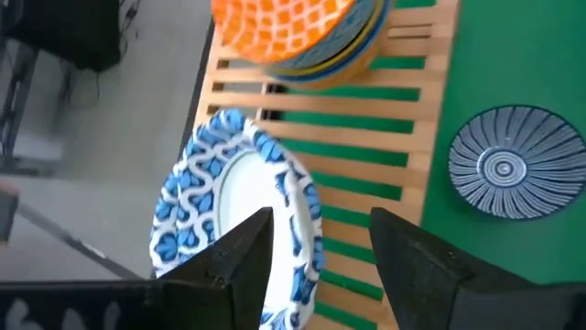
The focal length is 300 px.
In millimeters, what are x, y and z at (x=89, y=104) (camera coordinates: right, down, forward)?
(-1521, -472, 2167)

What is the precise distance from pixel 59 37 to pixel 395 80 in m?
2.279

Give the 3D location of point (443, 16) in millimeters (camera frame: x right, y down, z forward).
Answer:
(120, -123, 238)

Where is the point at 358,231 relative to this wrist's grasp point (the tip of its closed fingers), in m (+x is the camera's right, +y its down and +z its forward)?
(0.042, 0.033, 0.136)

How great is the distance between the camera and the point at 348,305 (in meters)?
0.241

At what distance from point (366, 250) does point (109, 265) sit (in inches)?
82.38

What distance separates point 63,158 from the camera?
2221 millimetres

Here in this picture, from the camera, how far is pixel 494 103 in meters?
0.359

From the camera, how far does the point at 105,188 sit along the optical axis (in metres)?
1.965

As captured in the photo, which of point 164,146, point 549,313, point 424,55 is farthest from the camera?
point 164,146

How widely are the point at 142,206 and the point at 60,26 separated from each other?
1201 millimetres

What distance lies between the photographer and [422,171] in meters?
0.230

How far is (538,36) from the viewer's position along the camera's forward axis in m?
0.348

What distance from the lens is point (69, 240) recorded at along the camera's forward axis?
206.0 cm

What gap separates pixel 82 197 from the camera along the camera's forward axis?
81.02 inches

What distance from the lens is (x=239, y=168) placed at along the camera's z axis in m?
0.279

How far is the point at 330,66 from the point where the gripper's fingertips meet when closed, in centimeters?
12.8

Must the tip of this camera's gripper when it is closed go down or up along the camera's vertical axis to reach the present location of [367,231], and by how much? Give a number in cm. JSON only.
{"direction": "down", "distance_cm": 3.3}

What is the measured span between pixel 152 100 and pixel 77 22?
27.13 inches

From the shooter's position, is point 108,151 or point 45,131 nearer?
point 108,151

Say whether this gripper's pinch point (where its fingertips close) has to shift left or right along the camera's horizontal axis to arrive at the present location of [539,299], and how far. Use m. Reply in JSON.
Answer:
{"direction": "right", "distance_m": 0.024}

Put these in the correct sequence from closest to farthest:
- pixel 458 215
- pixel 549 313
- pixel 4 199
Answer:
pixel 549 313 → pixel 458 215 → pixel 4 199

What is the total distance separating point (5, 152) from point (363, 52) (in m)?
2.908

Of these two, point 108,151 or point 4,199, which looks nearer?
point 108,151

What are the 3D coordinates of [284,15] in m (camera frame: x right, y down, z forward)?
(-0.007, -0.096, 0.186)

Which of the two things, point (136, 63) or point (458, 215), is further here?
point (136, 63)

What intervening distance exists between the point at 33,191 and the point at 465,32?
3052mm
